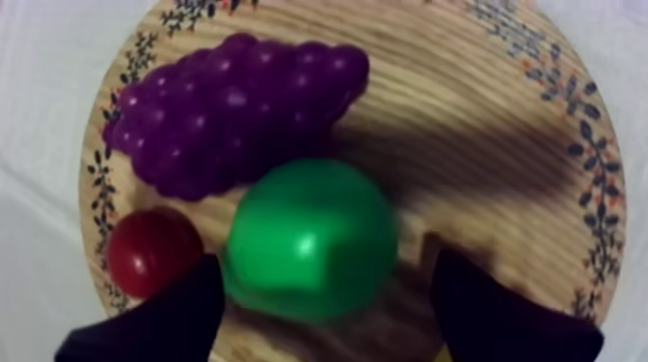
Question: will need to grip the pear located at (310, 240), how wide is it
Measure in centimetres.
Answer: 6.5

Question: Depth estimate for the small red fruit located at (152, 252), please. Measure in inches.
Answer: 6.8

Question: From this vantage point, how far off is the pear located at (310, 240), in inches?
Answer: 4.9

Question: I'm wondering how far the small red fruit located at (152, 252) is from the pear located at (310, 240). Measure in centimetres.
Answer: 9.6

